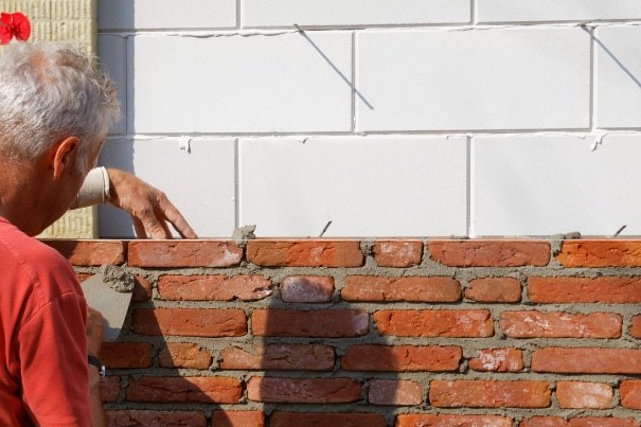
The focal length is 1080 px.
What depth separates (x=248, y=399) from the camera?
8.96 ft

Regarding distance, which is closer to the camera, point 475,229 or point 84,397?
point 84,397

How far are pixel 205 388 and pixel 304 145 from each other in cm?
72

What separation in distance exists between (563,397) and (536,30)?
976 mm

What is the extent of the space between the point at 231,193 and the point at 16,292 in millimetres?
1382

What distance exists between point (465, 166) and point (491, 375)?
1.91 feet

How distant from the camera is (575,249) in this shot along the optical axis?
2725 millimetres

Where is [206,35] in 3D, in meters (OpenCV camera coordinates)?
(-0.32, -0.49, 2.97)

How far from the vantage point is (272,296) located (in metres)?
2.72

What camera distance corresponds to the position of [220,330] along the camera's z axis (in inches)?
107

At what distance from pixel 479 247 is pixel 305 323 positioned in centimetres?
47

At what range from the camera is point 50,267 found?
65.7 inches

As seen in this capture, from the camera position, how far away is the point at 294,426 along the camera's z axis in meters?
2.73

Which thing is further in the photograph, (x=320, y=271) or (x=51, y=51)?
(x=320, y=271)

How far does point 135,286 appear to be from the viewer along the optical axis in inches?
106

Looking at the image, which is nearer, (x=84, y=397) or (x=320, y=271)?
(x=84, y=397)

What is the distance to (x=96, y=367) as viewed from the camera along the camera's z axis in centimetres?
199

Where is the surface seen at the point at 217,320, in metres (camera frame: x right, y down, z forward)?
(-0.26, 0.27, 2.72)

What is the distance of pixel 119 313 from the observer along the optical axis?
2.64 meters

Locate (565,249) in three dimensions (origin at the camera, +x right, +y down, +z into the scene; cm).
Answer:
(60, 9, 273)

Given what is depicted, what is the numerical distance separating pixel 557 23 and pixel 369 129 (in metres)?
0.57
